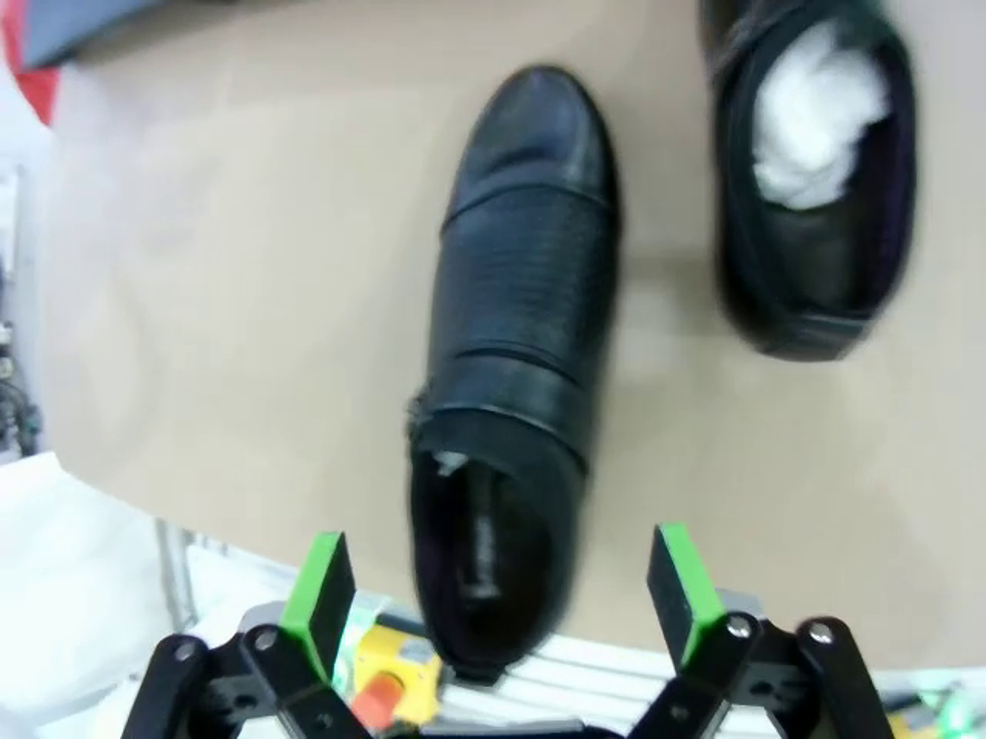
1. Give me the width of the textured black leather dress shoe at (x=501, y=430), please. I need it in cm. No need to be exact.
Looks like 7 cm.
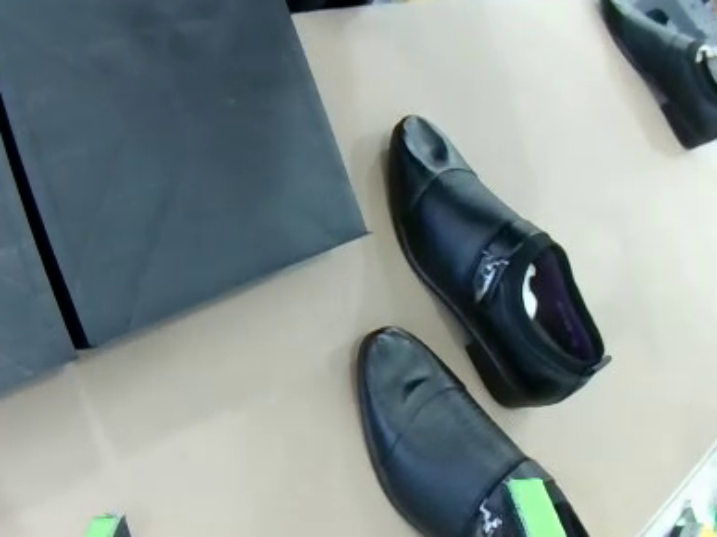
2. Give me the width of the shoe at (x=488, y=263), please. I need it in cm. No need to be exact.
Looks like 10 cm.
